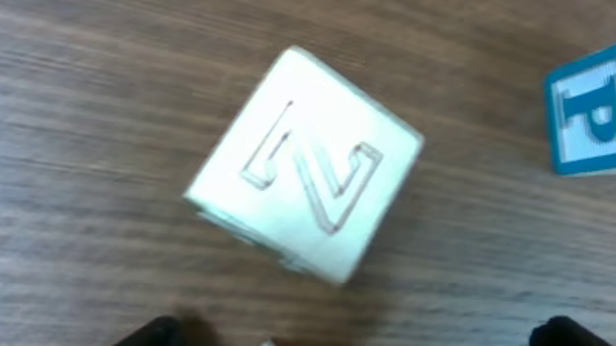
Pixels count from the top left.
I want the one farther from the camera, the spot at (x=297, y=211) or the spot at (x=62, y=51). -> Between the spot at (x=297, y=211) and the spot at (x=62, y=51), the object deeper in the scene is the spot at (x=62, y=51).
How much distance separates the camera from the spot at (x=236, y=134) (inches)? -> Looking through the camera, the spot at (x=236, y=134) is about 3.3 in away.
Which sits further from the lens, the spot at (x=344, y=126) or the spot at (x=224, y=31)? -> Comparing the spot at (x=344, y=126) and the spot at (x=224, y=31), the more distant object is the spot at (x=224, y=31).
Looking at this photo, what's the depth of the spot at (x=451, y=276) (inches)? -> The camera sees the spot at (x=451, y=276) at a depth of 4.8 in.
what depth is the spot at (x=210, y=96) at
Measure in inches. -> In camera coordinates, the spot at (x=210, y=96) has a depth of 4.4 in.
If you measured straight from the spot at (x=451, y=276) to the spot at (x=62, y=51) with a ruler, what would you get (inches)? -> Going straight from the spot at (x=451, y=276) to the spot at (x=62, y=51) covers 3.9 in.
